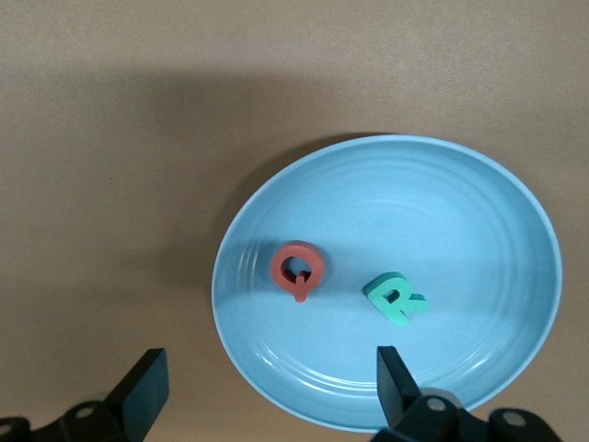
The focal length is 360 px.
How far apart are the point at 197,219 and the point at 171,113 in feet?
0.204

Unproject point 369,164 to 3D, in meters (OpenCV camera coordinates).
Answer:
(0.039, -0.031, 0.190)

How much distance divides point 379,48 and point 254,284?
0.488 ft

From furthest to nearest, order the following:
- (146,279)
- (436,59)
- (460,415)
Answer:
(146,279) > (436,59) > (460,415)

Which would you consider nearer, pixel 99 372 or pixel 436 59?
pixel 436 59

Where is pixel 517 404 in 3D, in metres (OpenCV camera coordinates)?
(0.159, 0.131, 0.254)

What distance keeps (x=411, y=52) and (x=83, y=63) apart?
0.171m

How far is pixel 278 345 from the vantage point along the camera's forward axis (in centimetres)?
23.7

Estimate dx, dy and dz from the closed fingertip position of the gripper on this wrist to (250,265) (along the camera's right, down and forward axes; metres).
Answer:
(-0.017, -0.034, 0.051)

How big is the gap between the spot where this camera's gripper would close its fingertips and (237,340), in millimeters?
67

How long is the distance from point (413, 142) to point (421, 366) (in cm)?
15.3

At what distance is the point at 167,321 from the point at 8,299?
4.35 inches

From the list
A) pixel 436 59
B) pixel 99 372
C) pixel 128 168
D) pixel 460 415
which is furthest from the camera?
pixel 99 372

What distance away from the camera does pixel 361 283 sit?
0.221 metres

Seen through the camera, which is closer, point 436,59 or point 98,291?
point 436,59

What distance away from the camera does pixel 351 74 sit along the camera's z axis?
0.183m

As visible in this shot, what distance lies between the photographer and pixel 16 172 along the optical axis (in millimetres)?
209

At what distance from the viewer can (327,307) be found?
228 mm

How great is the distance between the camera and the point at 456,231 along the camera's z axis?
205 millimetres

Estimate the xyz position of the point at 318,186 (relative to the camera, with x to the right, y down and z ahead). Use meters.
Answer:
(0.012, -0.020, 0.197)

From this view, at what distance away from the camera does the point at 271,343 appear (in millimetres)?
235

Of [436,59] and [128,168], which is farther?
[128,168]

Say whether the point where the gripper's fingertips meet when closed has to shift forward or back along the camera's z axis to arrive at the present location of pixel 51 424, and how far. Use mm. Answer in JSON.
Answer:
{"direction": "back", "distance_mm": 60}

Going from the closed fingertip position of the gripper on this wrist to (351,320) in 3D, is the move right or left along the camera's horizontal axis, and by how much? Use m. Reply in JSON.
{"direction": "right", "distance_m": 0.046}

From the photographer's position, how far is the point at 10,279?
0.236m

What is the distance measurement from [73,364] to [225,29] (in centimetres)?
25.3

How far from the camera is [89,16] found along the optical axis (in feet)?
0.585
